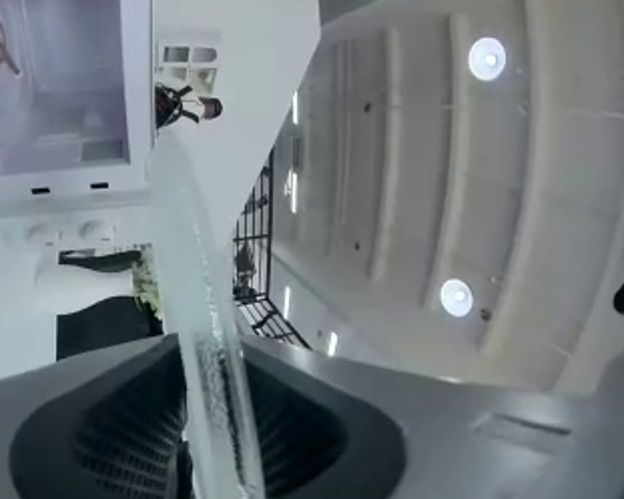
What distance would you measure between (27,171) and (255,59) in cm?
358.8

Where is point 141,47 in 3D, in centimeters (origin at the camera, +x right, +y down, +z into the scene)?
(-15.0, -19.3, 21.3)

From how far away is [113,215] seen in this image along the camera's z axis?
1.041 ft

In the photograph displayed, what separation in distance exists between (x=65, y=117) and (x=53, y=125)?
1.9 centimetres

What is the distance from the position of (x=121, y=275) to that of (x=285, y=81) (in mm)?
3705

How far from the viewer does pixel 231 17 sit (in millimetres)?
2742

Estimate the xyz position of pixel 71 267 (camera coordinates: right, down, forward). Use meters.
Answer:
(-0.479, 0.056, 0.491)

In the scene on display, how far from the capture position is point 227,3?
105.44 inches

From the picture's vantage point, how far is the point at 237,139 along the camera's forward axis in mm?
3533

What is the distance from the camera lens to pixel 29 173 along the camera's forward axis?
24.2 cm

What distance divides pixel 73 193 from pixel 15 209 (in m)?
0.080

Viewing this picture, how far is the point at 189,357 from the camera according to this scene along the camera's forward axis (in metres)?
0.100

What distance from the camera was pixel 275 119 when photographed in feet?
12.295

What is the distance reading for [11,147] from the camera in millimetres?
223

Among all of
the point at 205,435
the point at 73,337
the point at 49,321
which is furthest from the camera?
the point at 73,337

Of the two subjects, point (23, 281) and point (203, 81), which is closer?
point (23, 281)

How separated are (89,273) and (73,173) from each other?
32.0cm

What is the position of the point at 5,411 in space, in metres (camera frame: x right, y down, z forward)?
(-0.066, 0.043, 0.044)

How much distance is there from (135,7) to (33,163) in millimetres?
226

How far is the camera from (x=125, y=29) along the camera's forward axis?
0.633ft

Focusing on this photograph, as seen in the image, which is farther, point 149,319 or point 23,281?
point 149,319

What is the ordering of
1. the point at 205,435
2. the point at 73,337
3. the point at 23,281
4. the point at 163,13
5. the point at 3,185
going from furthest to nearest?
the point at 163,13, the point at 73,337, the point at 23,281, the point at 3,185, the point at 205,435

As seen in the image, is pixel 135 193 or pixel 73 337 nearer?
pixel 135 193
